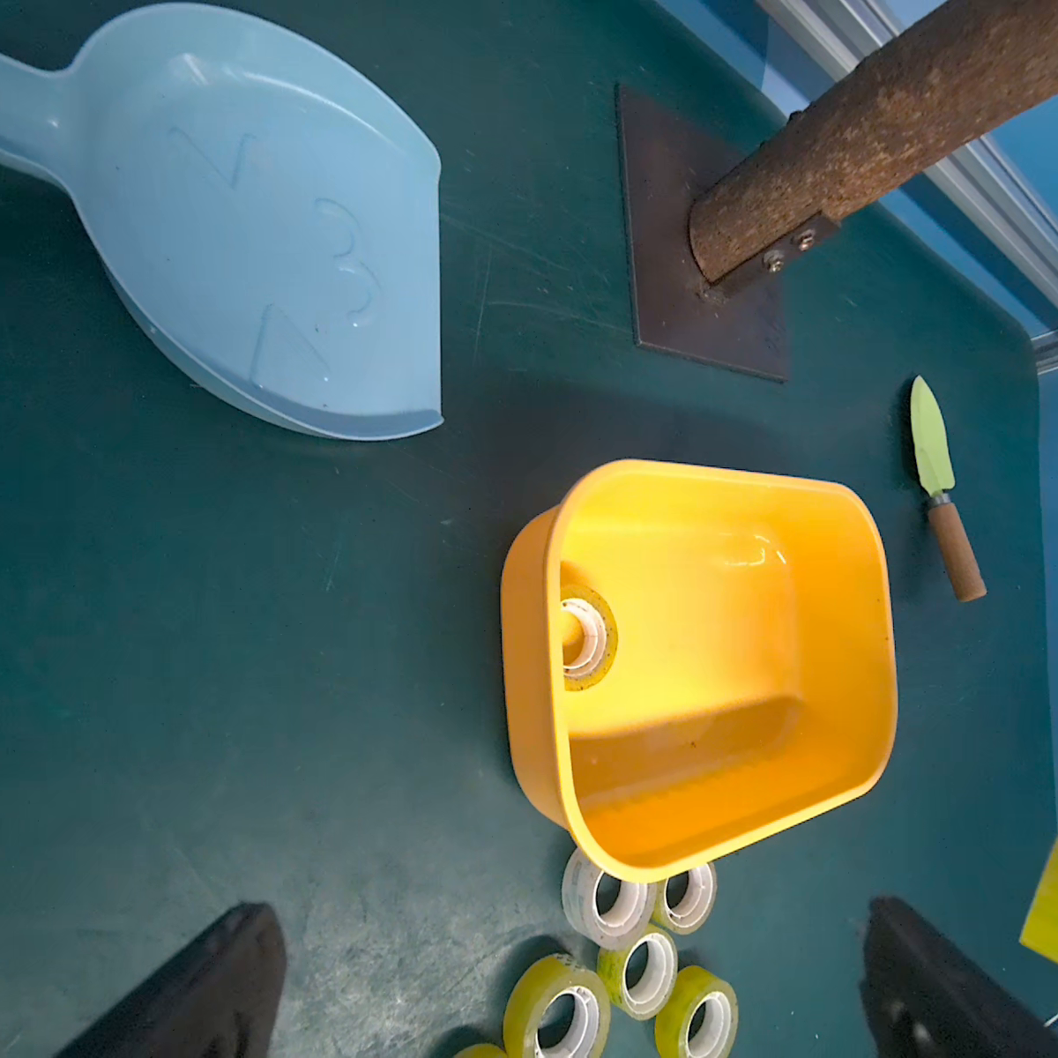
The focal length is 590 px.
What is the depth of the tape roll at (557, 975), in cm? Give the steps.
True size ≈ 4.8 cm
Edge pixels: (508, 1006), (610, 1006)
Apparent size = 610 - 508 = 102 px
Distance = focal length · true size / apparent size = 590 · 4.8 / 102 = 27.8 cm
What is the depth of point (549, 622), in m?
0.219
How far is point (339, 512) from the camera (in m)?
0.240
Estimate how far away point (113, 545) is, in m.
0.198
